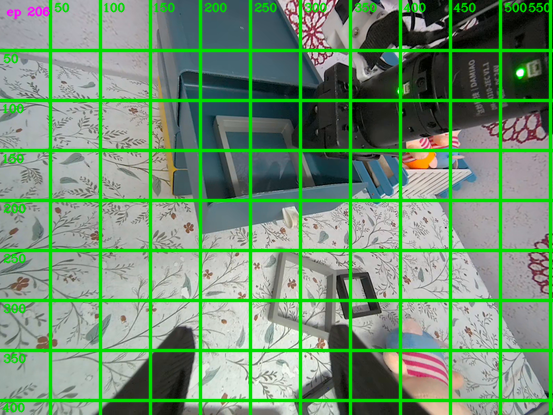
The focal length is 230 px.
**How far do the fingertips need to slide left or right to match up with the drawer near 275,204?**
right 0.3 inches

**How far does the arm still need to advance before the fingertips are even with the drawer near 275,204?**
5.5 inches

